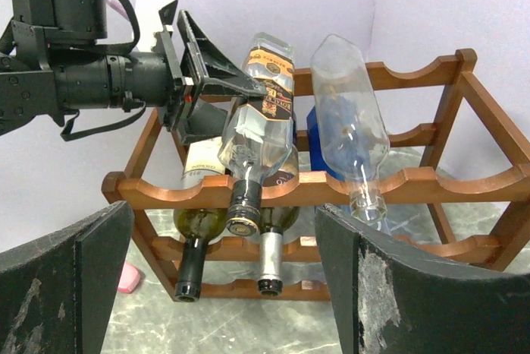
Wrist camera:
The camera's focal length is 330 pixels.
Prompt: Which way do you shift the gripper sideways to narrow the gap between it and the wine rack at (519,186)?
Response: Right.

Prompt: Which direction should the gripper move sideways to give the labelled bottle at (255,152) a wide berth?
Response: Left.

